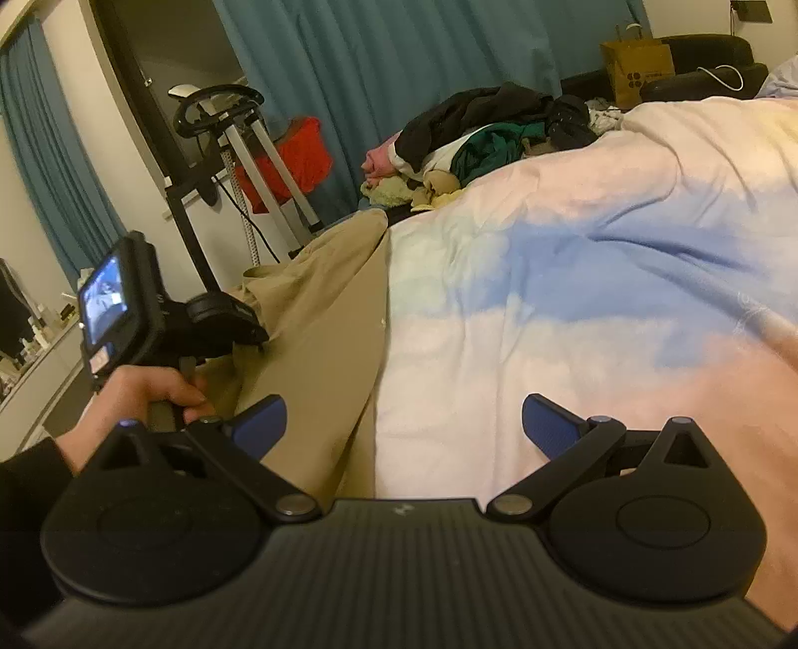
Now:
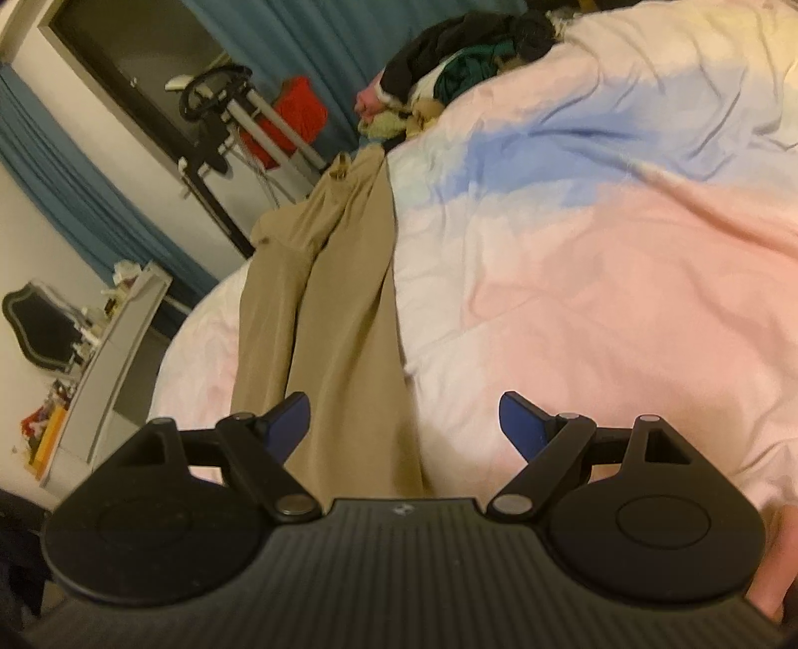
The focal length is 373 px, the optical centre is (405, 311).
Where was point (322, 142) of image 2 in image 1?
[319, 195]
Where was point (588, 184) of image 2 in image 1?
[692, 334]
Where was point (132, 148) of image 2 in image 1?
[128, 151]
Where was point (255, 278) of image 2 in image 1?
hidden
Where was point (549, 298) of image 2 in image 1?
hidden
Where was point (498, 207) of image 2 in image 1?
[553, 344]
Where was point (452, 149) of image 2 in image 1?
[482, 237]
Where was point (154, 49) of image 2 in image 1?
[177, 52]
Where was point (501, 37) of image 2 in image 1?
[535, 117]
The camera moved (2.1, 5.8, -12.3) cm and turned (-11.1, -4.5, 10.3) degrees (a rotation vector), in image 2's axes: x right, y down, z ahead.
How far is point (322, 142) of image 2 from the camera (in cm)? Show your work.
In image 1: (319, 195)
Lens distortion: too large to triangulate
Depth ~ 134.7 cm
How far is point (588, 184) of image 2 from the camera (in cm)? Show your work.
In image 1: (692, 334)
Lens distortion: too large to triangulate
Depth ~ 27.4 cm
